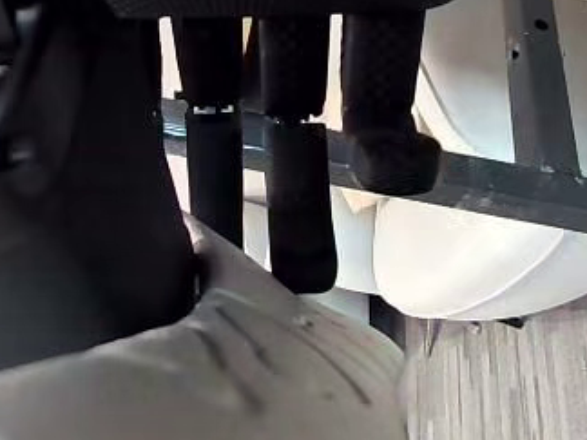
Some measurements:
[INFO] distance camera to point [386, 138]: 11.2cm
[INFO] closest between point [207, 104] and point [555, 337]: point [207, 104]
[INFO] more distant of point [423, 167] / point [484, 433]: point [484, 433]
